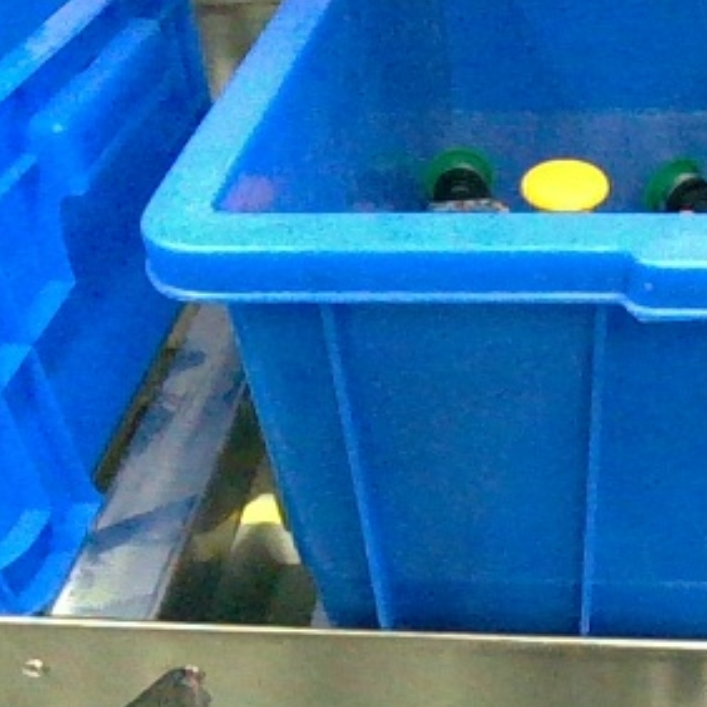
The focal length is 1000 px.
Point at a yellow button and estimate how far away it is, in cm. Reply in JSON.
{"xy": [557, 184], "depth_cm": 51.4}
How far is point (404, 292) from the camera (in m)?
0.223
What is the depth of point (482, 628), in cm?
33.2
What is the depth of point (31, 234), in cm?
33.5
